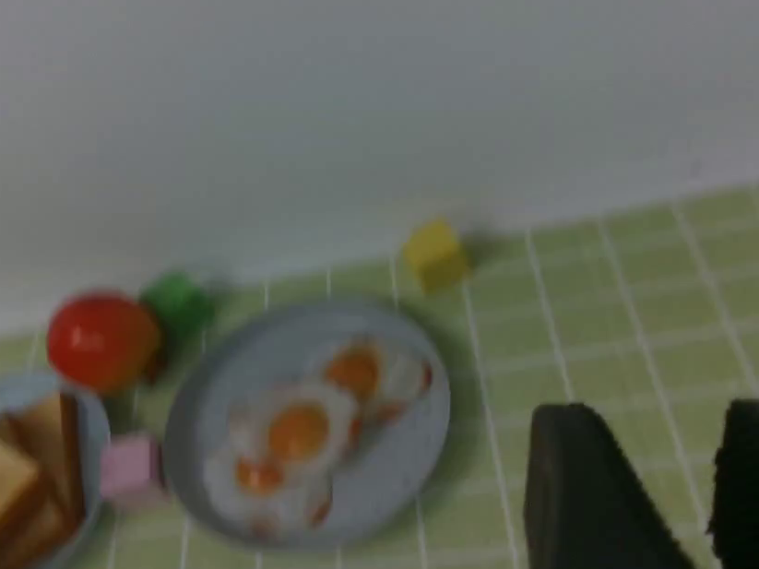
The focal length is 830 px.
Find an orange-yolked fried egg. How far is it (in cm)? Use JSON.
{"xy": [277, 509], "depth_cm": 49.2}
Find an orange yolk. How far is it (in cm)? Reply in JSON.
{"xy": [297, 432], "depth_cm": 50.6}
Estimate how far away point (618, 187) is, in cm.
56.8
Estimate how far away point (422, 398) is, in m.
0.513
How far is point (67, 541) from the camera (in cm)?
51.4
